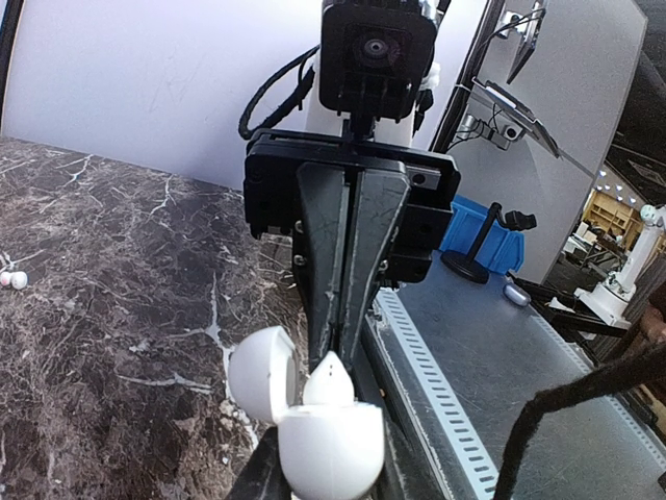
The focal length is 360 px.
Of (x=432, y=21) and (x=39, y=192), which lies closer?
(x=432, y=21)

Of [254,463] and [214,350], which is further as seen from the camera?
[214,350]

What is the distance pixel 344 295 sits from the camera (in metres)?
0.120

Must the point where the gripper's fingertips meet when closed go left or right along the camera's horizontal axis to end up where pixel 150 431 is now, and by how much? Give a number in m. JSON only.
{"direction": "left", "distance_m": 0.114}

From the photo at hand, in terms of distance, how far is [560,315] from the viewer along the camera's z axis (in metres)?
0.618

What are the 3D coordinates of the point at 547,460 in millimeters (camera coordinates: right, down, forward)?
(224, 209, 266)

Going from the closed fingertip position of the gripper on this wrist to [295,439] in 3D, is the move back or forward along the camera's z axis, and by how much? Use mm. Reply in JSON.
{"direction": "back", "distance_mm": 26}

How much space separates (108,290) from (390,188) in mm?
281

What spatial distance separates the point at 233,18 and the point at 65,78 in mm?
380

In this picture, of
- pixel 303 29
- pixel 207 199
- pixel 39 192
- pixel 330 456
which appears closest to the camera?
pixel 330 456

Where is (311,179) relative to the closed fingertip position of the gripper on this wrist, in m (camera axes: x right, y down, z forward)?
(-0.007, -0.082, 0.046)

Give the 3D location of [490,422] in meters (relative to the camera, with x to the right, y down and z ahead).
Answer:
(0.166, 0.170, 0.302)

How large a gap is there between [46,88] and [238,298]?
2.201 ft

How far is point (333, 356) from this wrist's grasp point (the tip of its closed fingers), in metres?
0.027

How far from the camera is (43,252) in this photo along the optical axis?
29.0 cm

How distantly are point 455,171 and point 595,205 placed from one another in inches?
232.13

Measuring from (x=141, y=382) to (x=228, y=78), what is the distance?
1.968 ft

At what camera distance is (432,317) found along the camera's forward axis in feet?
1.534

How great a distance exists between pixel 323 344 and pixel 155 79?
0.700 meters

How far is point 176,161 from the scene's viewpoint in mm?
686

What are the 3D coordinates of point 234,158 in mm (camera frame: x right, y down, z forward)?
(-185, -192, 707)

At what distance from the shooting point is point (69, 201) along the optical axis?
0.395 meters

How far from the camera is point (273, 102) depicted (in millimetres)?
666

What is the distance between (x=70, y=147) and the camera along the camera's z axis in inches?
24.27

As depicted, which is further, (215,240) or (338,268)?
(215,240)

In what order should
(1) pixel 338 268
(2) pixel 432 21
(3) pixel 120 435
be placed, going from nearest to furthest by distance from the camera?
(2) pixel 432 21
(1) pixel 338 268
(3) pixel 120 435

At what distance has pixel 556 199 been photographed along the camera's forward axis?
1.137m
